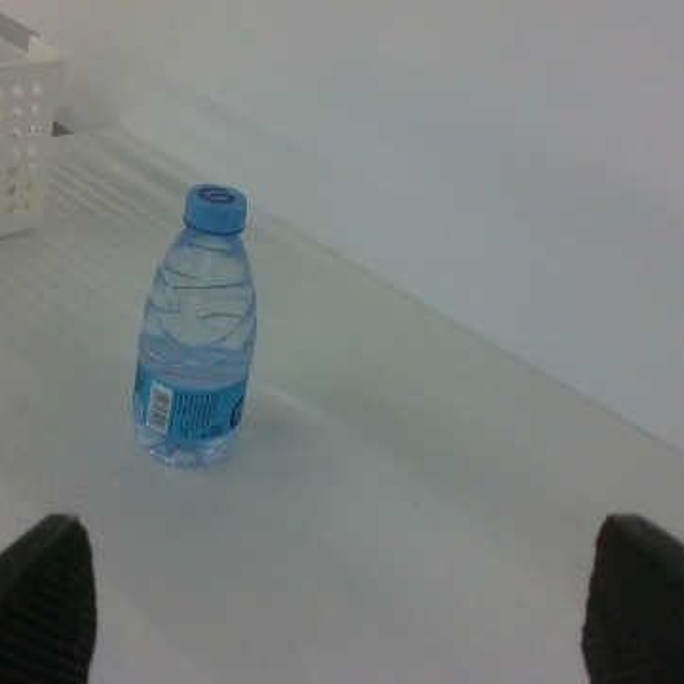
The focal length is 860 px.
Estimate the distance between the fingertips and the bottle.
33.1 cm
